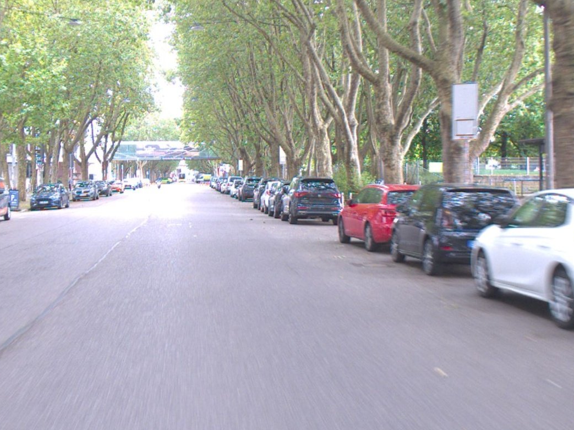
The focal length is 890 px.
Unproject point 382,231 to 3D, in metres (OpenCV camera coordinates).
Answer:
(2.03, 0.33, 19.34)

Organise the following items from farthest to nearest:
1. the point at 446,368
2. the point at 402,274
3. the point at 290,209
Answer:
1. the point at 290,209
2. the point at 402,274
3. the point at 446,368

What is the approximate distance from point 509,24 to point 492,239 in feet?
151

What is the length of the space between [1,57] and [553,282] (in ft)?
141

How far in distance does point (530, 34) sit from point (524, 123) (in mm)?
29152

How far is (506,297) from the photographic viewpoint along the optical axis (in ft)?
39.3

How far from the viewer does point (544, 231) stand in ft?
34.6

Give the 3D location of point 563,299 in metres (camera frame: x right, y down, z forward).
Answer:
(2.98, 0.87, 9.96)

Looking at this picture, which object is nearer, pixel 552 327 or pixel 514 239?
pixel 552 327

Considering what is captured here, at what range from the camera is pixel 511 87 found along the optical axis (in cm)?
4619

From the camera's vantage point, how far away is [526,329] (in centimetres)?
954

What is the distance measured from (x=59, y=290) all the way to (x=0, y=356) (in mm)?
4686

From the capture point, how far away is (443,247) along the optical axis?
14.6 meters

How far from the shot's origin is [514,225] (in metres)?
11.5

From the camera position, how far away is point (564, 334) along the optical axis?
9.25m

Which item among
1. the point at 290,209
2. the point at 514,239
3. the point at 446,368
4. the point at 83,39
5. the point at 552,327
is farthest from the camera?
the point at 83,39

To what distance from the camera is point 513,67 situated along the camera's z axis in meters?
46.4

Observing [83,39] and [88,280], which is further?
[83,39]

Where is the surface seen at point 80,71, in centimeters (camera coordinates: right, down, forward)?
(-1431, -949, 6024)

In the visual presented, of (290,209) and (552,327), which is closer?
(552,327)

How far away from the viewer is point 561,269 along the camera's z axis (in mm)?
10137

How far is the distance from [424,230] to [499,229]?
3.64m

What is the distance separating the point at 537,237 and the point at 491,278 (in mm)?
1727
